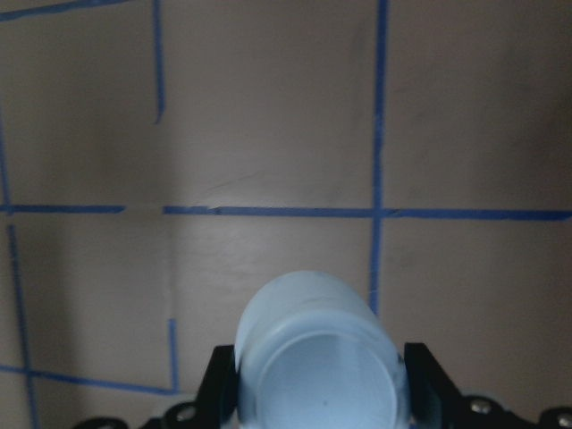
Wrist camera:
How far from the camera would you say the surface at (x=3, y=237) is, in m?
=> 0.570
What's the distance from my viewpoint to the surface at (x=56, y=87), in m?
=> 0.506
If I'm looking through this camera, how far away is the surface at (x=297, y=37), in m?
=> 0.421
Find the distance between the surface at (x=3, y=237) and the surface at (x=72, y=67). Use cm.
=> 25.8
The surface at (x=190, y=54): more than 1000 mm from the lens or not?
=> no
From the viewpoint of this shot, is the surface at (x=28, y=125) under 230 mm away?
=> no
